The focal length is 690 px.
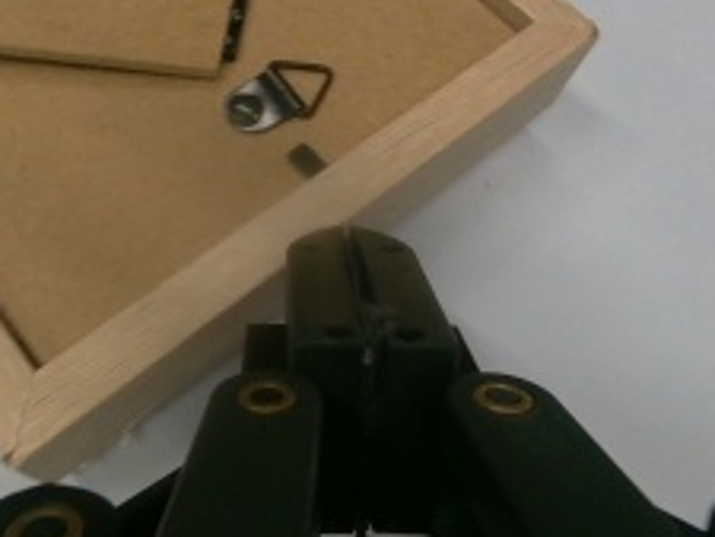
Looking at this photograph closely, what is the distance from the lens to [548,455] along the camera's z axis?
65 mm

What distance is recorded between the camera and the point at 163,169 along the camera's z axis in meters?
0.151

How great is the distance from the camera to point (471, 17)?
0.176 meters

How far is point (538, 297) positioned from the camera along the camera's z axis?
0.534 feet

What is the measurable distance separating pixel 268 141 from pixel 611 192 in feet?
0.277

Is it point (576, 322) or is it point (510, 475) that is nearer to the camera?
point (510, 475)

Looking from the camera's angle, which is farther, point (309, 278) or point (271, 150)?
point (271, 150)

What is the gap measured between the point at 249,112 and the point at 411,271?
8.3 centimetres

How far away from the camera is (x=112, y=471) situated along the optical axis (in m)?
0.130

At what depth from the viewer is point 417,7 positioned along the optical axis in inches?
6.92

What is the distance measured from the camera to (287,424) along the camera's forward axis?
0.220 feet

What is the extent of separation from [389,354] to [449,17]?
0.408ft

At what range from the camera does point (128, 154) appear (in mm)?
151

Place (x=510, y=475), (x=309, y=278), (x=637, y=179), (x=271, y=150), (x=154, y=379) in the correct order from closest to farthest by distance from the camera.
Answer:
(x=510, y=475) < (x=309, y=278) < (x=154, y=379) < (x=271, y=150) < (x=637, y=179)

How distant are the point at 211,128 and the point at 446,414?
0.342 feet

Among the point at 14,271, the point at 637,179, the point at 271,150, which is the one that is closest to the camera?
the point at 14,271

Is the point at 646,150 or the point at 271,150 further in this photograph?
the point at 646,150

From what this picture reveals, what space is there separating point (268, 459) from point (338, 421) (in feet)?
0.056

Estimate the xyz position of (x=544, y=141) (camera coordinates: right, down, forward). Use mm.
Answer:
(46, -32, 180)

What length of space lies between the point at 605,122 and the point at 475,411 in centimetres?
13.4

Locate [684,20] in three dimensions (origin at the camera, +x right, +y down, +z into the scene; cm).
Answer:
(9.0, -6.9, 20.2)

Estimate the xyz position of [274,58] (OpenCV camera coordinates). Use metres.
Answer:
(-0.020, -0.051, 0.165)

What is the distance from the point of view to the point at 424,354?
3.02 inches
